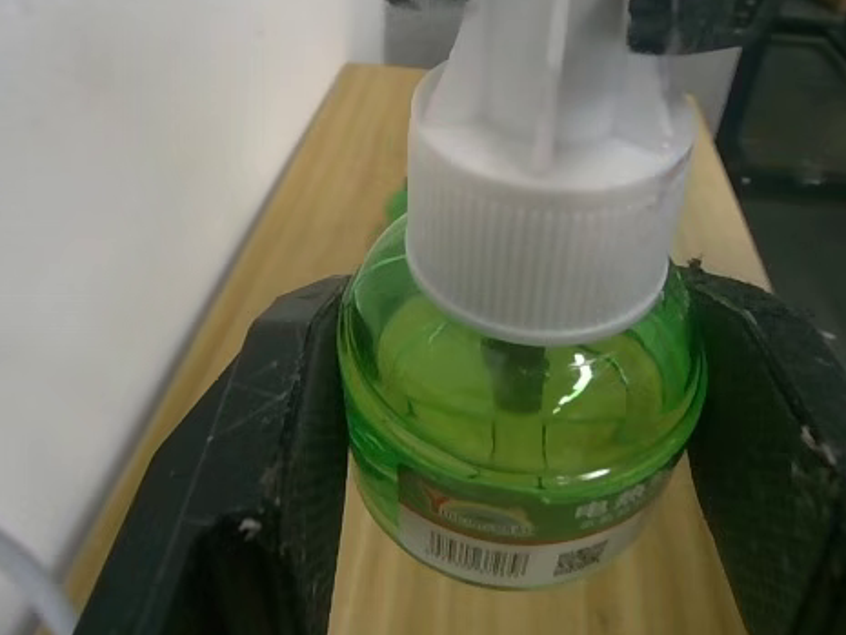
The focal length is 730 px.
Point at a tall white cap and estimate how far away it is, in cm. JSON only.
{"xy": [553, 135], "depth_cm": 5.8}
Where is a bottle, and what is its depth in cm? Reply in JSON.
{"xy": [521, 361], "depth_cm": 6.8}
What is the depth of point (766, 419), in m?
0.067
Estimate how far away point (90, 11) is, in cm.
24.3
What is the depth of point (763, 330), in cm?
7.2
